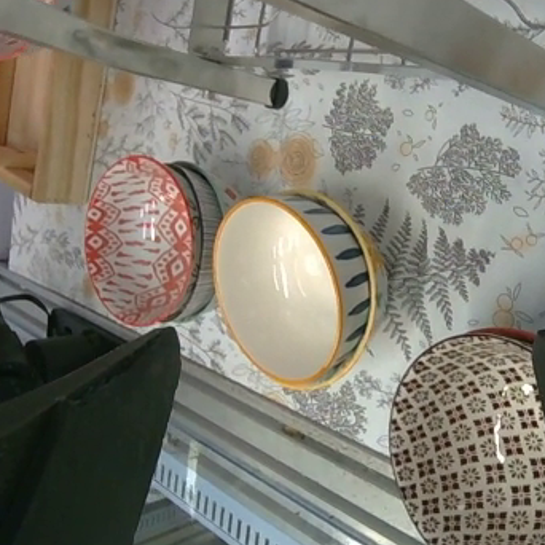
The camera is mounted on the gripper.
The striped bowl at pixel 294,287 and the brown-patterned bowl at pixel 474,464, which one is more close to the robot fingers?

The brown-patterned bowl.

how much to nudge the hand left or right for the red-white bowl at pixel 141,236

Left: 169 millimetres.

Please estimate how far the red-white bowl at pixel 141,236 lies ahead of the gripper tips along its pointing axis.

226 millimetres.

